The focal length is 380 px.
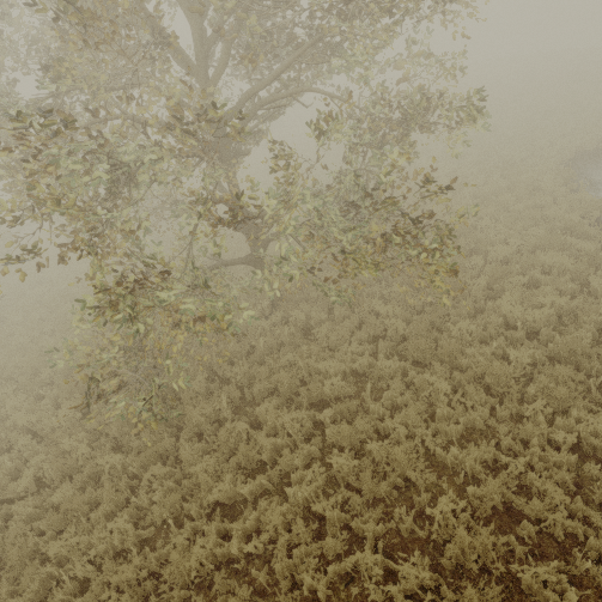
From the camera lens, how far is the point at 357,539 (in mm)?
6182

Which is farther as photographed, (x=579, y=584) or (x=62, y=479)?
(x=62, y=479)

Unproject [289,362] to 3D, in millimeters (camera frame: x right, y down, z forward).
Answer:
(-285, 1437, 9306)

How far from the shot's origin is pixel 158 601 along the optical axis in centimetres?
609

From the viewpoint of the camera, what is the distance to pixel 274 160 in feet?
22.7

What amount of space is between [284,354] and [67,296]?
1062 centimetres

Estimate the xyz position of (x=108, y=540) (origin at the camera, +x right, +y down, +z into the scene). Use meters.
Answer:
(-3.28, 4.06, 6.81)

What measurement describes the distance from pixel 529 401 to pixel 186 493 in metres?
6.70

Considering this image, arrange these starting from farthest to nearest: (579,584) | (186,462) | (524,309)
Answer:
(524,309), (186,462), (579,584)

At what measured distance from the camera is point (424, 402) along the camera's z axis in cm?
781

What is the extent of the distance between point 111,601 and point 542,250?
39.4ft

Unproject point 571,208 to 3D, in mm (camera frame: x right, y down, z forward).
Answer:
(8705, -2992, 12139)

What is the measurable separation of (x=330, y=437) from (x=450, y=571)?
8.84 ft

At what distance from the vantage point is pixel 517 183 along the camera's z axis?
13.6 m

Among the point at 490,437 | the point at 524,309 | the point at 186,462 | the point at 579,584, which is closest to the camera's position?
the point at 579,584

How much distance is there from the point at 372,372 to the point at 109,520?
580 centimetres

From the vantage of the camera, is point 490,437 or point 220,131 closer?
point 490,437

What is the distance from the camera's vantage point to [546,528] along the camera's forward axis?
5.68 m

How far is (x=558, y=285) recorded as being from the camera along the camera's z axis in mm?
9333

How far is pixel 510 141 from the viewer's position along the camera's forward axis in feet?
61.9

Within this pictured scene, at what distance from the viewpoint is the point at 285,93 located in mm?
8617

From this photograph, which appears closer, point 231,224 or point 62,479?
point 231,224
